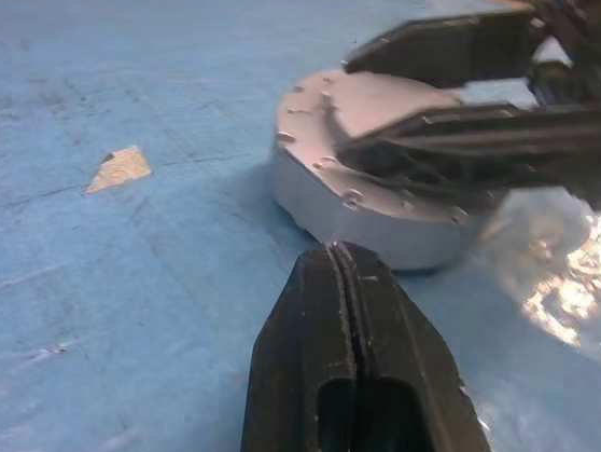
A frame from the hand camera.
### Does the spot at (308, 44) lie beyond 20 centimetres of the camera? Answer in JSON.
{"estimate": true}

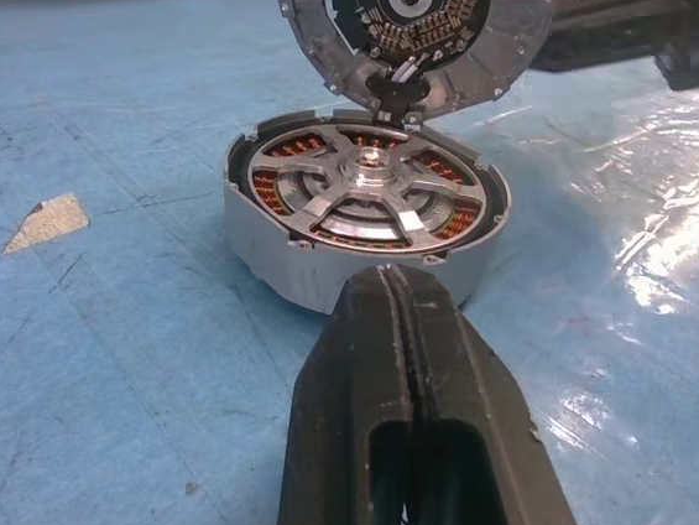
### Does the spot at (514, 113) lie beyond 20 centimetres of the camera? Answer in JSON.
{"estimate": true}

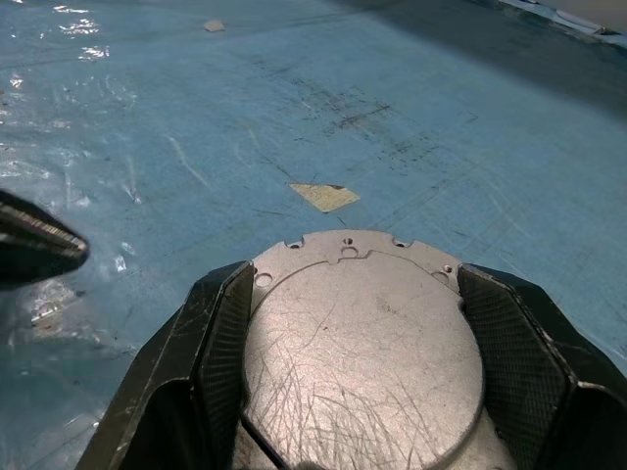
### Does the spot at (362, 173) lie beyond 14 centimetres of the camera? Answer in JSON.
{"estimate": true}

